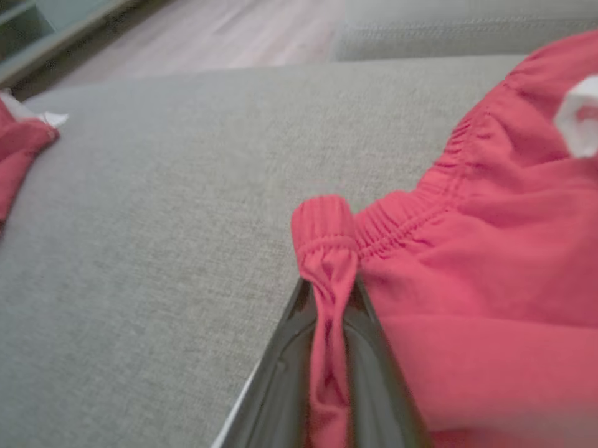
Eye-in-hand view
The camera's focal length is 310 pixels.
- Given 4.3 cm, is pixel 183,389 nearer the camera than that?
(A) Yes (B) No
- B
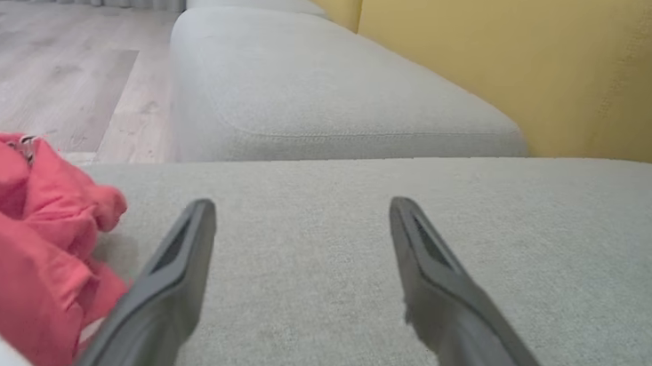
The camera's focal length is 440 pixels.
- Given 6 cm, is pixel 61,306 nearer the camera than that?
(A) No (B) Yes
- A
